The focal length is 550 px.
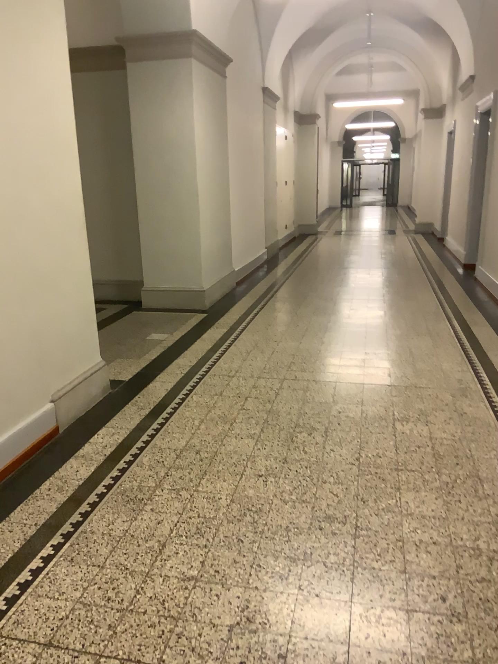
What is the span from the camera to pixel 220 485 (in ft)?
9.22

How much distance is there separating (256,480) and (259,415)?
780mm

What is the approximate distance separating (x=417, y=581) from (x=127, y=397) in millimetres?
2417

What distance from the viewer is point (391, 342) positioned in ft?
16.4

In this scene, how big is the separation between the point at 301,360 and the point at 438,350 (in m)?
1.24

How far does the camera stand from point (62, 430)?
135 inches

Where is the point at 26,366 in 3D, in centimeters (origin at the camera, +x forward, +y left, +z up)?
(316, 127, -24)

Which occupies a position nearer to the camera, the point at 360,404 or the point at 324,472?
the point at 324,472

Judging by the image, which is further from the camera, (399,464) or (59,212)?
(59,212)

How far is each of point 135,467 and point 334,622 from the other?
56.6 inches

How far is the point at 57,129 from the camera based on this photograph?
11.1 feet

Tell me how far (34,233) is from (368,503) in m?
2.35

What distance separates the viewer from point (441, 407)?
3.66 meters

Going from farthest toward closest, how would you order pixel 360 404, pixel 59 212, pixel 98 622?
pixel 360 404, pixel 59 212, pixel 98 622

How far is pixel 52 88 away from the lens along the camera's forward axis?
10.9 feet

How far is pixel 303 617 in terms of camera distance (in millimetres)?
1949

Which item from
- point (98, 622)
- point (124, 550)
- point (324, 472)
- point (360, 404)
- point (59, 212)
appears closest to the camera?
point (98, 622)

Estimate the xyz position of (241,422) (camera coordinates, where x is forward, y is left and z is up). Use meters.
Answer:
(3.50, 0.04, -0.62)

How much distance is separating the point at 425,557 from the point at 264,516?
71 centimetres

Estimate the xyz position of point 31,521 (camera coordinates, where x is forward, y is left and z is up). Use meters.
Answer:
(2.53, 1.00, -0.90)

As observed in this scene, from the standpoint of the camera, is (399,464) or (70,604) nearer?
(70,604)

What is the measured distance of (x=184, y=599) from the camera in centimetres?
205

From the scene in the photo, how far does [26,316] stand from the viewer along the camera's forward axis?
10.4ft
